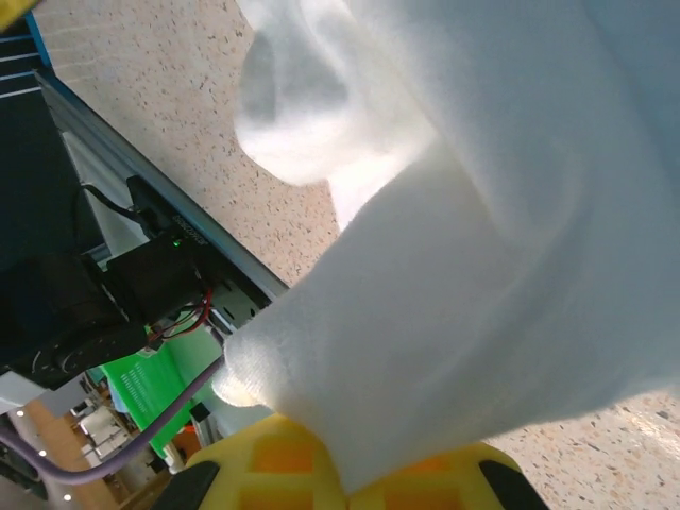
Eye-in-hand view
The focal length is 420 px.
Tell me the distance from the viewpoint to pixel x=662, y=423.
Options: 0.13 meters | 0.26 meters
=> 0.13 meters
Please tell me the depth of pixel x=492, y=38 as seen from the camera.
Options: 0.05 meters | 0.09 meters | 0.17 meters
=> 0.09 meters
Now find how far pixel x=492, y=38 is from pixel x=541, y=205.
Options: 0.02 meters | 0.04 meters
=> 0.04 meters
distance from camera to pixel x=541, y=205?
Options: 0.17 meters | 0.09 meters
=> 0.09 meters
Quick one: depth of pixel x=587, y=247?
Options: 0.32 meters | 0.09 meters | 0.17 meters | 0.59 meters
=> 0.09 meters
